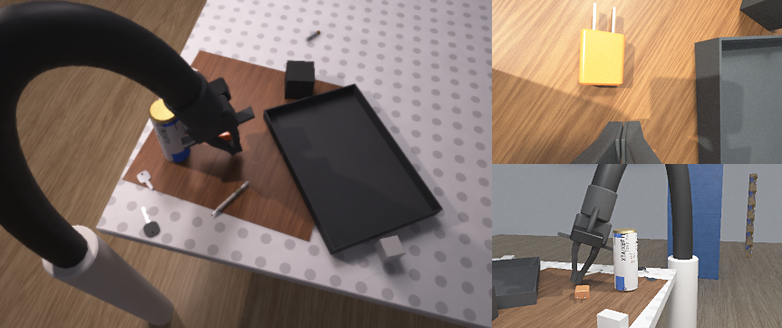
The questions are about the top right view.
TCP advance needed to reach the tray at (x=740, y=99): 6 centimeters
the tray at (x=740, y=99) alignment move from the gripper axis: Right: 13 centimeters / up: 1 centimeter
